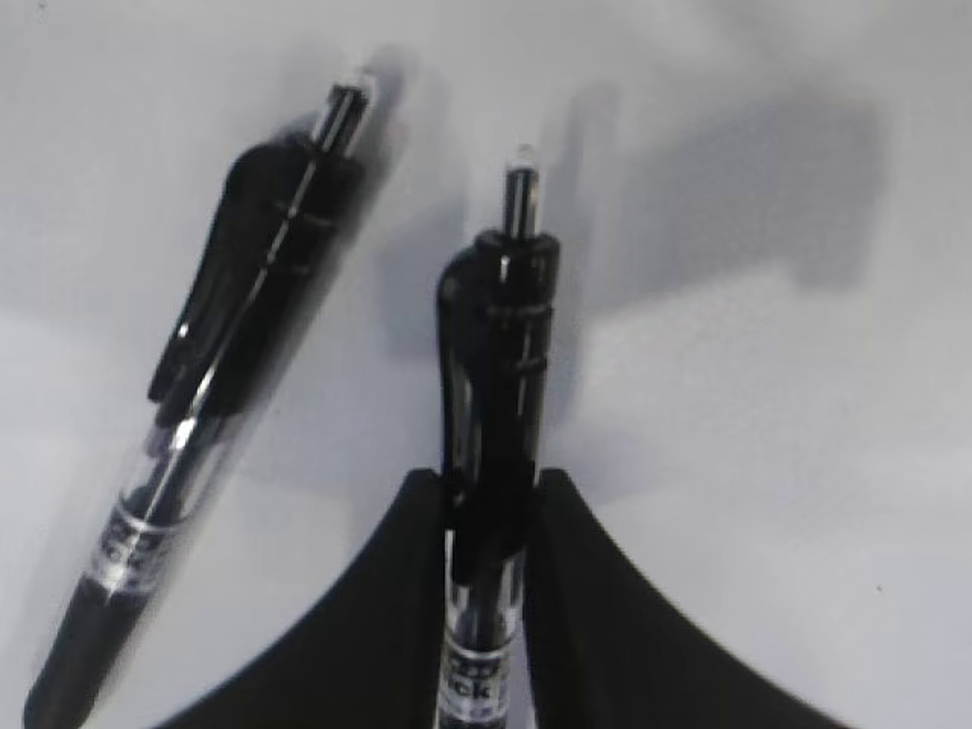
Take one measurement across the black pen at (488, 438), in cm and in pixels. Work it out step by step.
True size ≈ 1.4 cm
Endpoints: (444, 434), (536, 444)
Apparent size = √((536 − 444)² + (444 − 434)²) = 93 px
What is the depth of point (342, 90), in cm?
9.8
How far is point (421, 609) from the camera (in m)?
0.079
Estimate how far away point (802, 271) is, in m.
0.115
